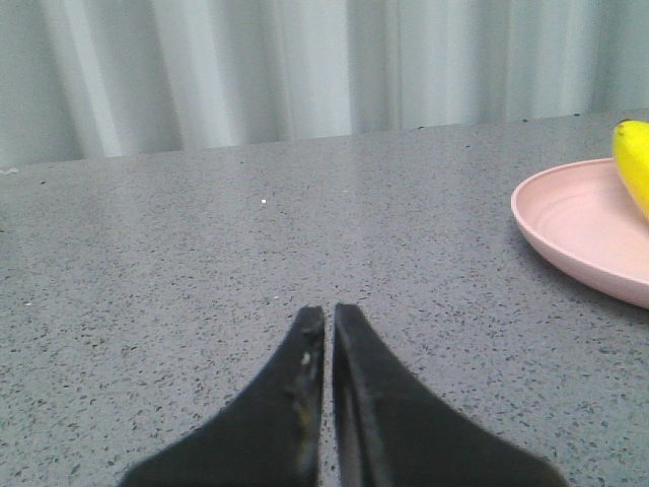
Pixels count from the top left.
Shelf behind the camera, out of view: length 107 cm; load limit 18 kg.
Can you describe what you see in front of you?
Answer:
I'm looking across a speckled grey surface with pale vertical folds or panels behind it. At the right edge there's a pink plate with something yellow on it, both partly cut off. The dark shapes at the bottom centre look like my gripper's fingers.
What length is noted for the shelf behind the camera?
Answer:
107 cm
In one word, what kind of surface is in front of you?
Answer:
Countertop
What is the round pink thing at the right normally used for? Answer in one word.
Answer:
Serving
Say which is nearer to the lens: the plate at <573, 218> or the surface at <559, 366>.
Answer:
the surface at <559, 366>
